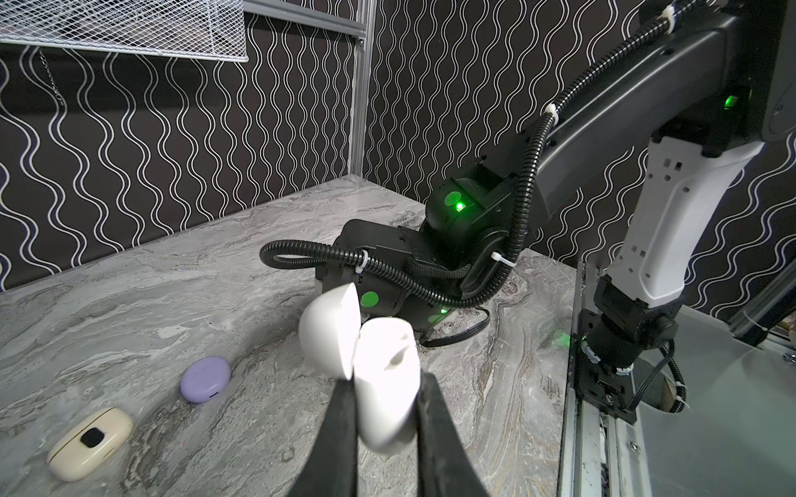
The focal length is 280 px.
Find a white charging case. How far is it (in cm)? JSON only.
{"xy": [92, 440], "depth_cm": 25.8}
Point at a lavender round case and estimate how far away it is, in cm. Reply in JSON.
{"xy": [205, 378], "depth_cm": 32.3}
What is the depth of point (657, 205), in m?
0.307
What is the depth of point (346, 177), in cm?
93.4
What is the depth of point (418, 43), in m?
0.747
